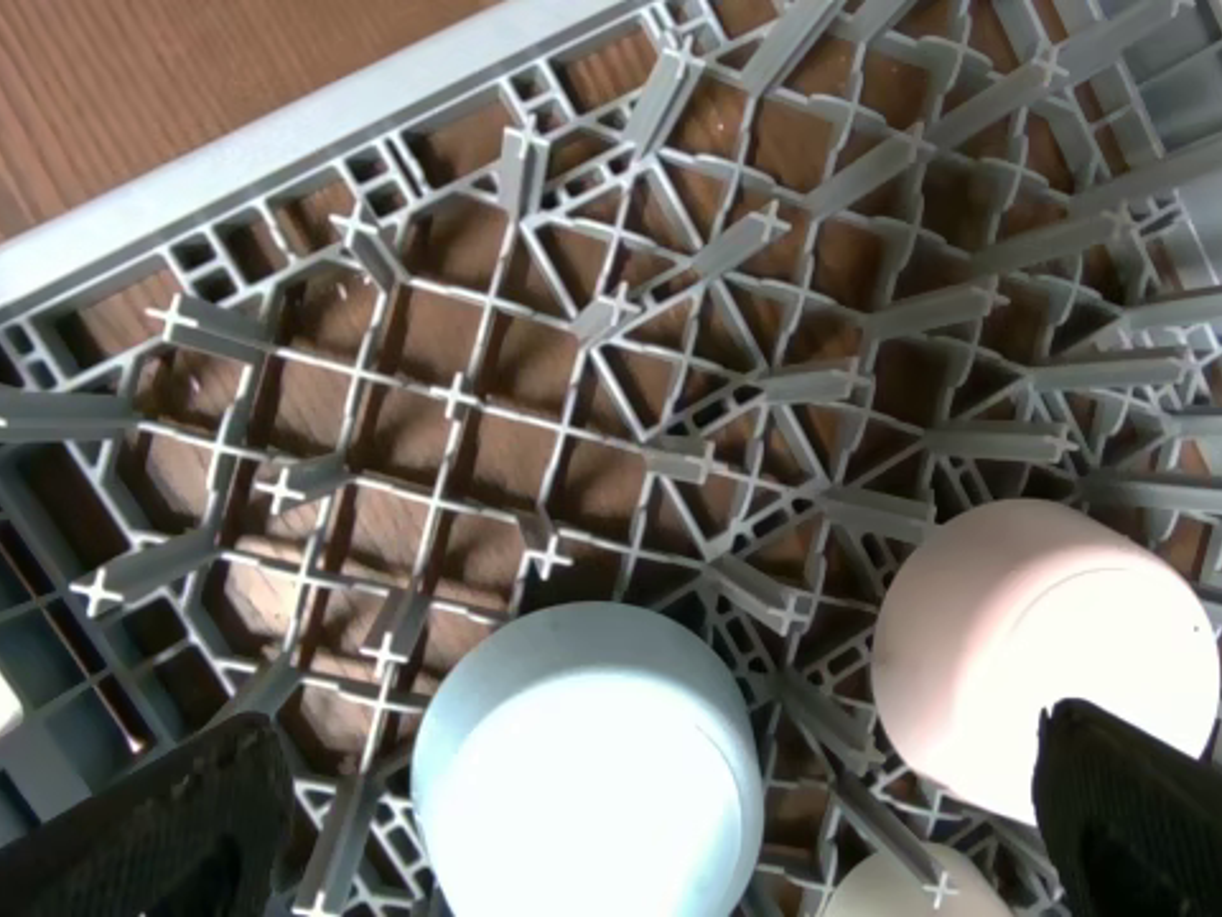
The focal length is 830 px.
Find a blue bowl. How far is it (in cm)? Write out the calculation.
Pixel: (586, 762)
Endpoints: (413, 759), (757, 759)
Span in the image = 757 - 413 = 344 px
Real span ≈ 11.1 cm
Distance from the camera = focal length × real span / span in the image = 830 × 11.1 / 344 = 26.8 cm
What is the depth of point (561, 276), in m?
0.329
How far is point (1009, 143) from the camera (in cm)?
35.9
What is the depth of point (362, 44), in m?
0.313
